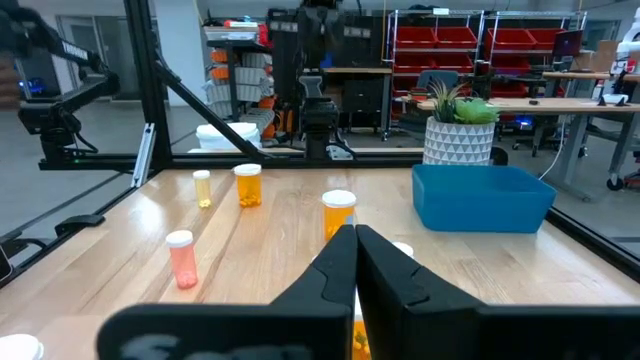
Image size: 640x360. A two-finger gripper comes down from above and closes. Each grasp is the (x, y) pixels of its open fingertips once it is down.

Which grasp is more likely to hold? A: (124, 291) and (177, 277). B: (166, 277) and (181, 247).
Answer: B

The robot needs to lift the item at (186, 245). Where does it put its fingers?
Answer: [[160, 265], [205, 255]]

